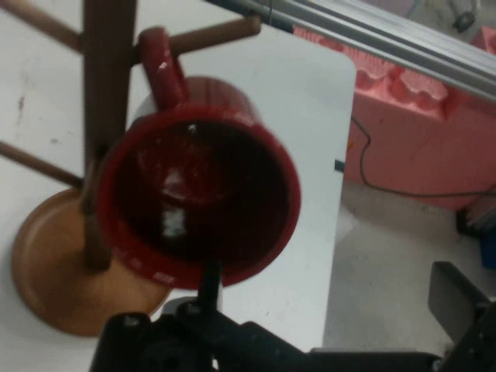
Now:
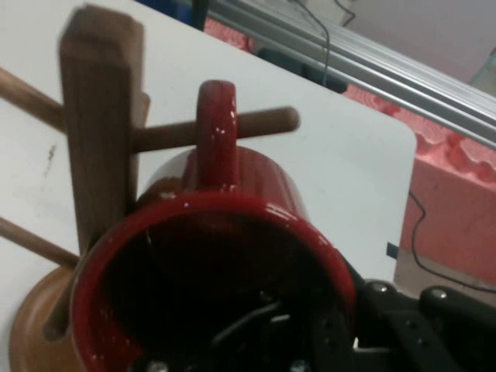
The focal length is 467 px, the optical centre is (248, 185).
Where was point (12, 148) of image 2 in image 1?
out of view
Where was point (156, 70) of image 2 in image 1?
hidden
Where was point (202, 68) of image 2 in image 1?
[153, 15]
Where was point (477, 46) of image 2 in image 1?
out of view
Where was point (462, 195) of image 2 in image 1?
[405, 125]
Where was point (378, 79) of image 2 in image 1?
[321, 18]
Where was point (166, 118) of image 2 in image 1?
hidden
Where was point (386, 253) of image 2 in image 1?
[334, 167]
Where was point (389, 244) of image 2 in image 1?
[336, 161]
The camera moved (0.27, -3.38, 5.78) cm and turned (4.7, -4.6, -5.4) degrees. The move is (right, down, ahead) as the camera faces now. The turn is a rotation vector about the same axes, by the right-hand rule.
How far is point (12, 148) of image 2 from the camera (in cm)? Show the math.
Same point in image 1: out of view, so can't triangulate
Estimated depth: about 46.9 cm
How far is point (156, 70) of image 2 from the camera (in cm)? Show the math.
Same point in image 1: hidden, so can't triangulate
Estimated depth: about 58.1 cm
